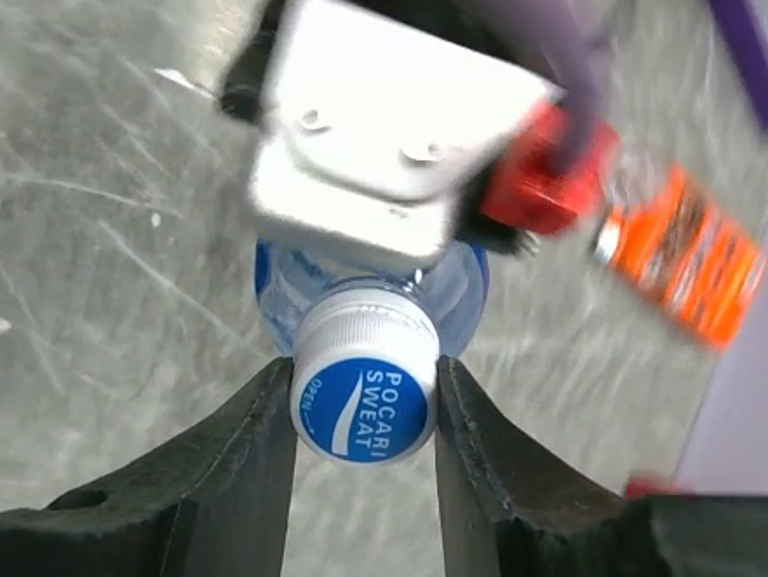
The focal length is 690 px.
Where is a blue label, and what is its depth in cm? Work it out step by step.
Pixel: (363, 410)
Opposite edges: (300, 410), (425, 410)
Span in the image = 425 - 300 = 125 px
Real span ≈ 2.5 cm
Depth = focal length · real span / span in the image = 690 · 2.5 / 125 = 13.8 cm
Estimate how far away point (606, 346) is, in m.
0.628
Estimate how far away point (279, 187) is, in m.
0.130
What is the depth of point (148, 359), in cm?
43.8
